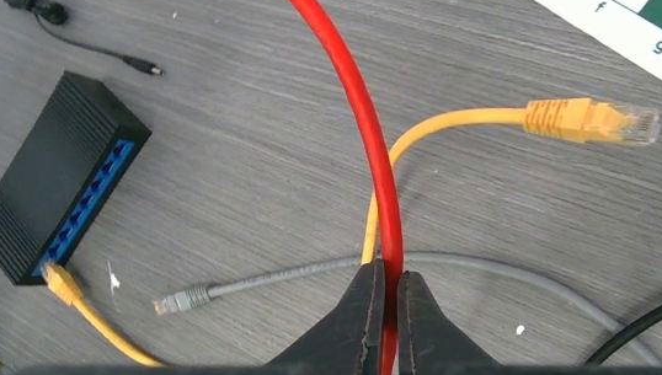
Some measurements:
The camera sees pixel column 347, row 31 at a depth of 0.328 m.
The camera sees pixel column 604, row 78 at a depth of 0.258 m.
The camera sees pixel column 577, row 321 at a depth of 0.251 m.
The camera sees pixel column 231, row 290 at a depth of 0.339 m.
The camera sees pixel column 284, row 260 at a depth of 0.330 m.
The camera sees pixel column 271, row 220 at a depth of 0.337 m.
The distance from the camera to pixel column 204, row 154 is 0.366 m.
